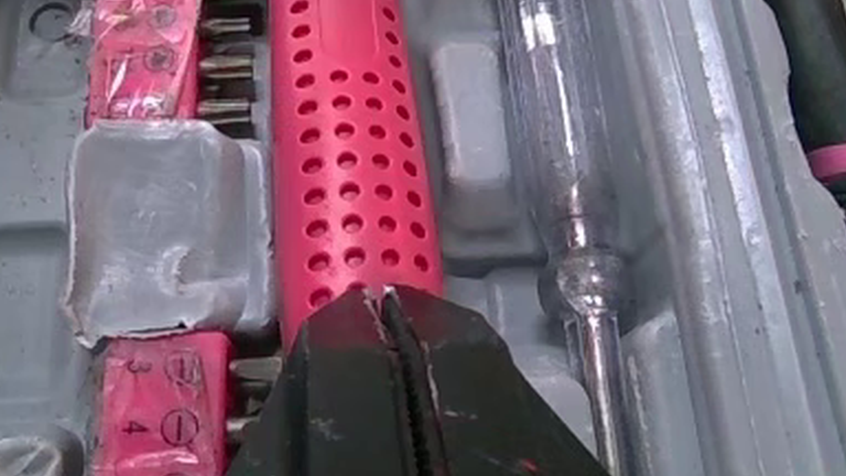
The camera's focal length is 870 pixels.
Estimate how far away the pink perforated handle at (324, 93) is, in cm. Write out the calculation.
Physical size ≈ 2.0 cm
Edges: (271, 98), (410, 87)
Size in the image = √((410 - 271)² + (98 - 87)²) = 139 px
Distance = focal length × physical size / size in the image = 870 × 2.0 / 139 = 12.5 cm
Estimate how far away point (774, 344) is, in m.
0.107
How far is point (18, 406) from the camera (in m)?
0.120
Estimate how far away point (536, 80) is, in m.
0.130
